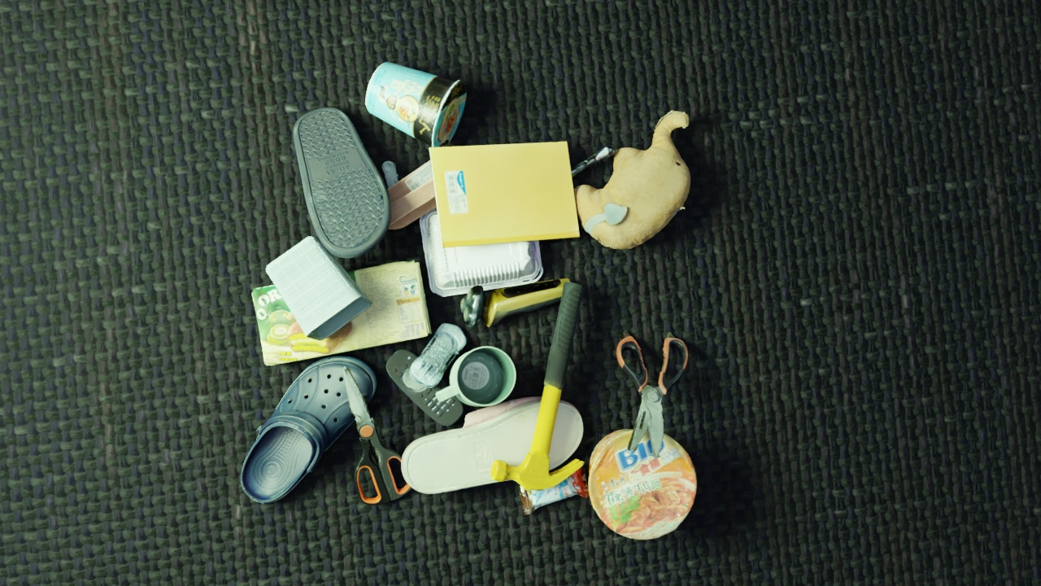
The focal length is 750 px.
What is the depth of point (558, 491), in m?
1.099
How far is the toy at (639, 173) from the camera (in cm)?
109.9
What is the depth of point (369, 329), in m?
1.055
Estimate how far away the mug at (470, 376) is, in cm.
106.3
